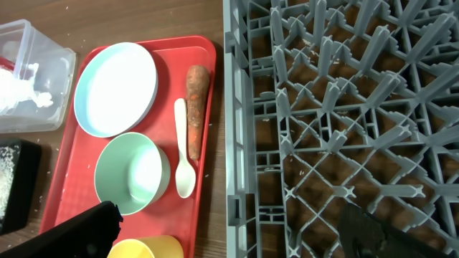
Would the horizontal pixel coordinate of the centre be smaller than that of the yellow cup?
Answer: no
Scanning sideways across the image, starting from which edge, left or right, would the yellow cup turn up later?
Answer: right
